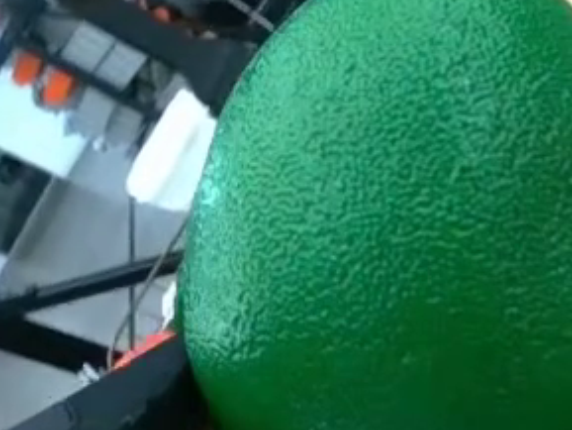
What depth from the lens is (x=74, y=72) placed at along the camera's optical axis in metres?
2.528

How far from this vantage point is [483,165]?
6.4cm

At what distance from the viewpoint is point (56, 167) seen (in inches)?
213.34

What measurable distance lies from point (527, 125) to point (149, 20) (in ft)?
2.021

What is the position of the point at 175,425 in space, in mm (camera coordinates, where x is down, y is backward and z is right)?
(27, -83, -14)

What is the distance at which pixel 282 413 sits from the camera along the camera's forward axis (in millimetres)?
74

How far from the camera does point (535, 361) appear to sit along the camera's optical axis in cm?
6.5

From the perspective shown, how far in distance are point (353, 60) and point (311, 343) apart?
1.23 inches

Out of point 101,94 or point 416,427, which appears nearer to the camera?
point 416,427

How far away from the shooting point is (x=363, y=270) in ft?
0.221

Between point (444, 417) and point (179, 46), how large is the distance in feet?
2.018

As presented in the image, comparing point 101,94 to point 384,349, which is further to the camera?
point 101,94

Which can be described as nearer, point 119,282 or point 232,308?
point 232,308

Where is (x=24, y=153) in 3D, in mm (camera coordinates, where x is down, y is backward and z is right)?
(-482, -5282, -2062)

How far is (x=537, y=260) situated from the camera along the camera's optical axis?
0.211 feet

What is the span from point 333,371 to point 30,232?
5937 millimetres

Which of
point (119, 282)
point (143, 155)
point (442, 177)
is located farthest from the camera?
point (143, 155)

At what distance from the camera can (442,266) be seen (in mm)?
65

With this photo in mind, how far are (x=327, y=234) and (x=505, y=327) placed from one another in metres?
0.021

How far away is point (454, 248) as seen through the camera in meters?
0.065

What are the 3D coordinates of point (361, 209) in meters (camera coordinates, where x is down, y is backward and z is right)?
(-0.001, -0.067, 0.008)

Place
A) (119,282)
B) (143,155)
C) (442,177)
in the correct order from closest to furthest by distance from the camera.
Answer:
(442,177) < (119,282) < (143,155)
